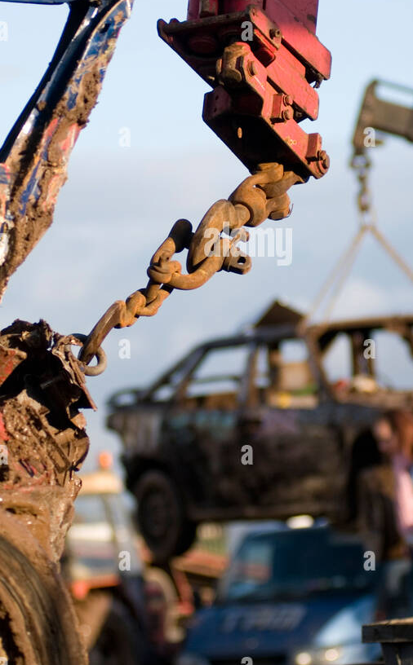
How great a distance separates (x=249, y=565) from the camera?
12698 millimetres

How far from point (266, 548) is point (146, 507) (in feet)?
8.40

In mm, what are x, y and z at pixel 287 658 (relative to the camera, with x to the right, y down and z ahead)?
(658, 2634, 11230)

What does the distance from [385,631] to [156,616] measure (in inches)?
406

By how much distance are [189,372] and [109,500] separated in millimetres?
1667

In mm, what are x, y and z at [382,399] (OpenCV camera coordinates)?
(1809, 692, 14159)

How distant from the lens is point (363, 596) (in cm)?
1156

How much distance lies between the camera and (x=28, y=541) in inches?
130

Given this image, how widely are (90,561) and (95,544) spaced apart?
504mm

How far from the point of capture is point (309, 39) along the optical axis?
3.87 meters

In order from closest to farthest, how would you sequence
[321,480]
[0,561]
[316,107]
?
1. [0,561]
2. [316,107]
3. [321,480]

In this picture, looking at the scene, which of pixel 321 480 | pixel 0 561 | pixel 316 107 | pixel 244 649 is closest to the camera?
pixel 0 561

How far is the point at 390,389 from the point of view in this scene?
1457cm

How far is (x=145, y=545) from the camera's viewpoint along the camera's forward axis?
15059 mm

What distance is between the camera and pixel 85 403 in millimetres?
3498

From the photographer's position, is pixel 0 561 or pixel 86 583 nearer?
pixel 0 561

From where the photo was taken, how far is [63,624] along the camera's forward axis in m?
3.35

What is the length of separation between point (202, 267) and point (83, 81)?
599 mm

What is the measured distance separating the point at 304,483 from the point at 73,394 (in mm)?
10667

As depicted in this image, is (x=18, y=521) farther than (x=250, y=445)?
No

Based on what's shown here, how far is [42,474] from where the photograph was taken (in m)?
3.49

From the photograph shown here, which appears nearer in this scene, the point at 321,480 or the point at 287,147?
the point at 287,147

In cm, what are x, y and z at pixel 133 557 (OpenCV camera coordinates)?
(-74, 229, 1418)
